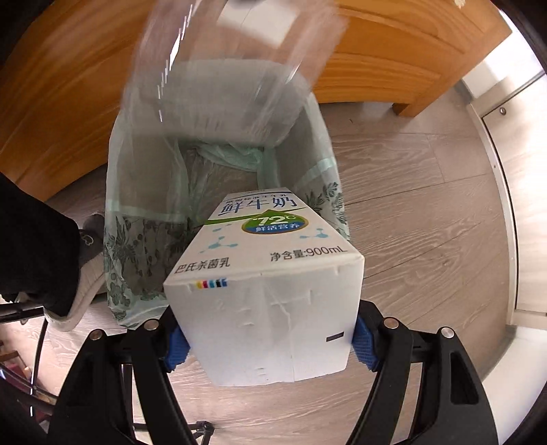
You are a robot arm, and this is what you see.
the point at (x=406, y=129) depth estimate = 40.1 cm.
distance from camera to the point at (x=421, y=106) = 35.2 cm.
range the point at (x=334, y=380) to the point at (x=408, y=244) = 31.5 cm.
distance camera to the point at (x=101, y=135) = 21.4 cm.
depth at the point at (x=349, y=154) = 37.9 cm.
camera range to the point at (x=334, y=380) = 32.7 cm.
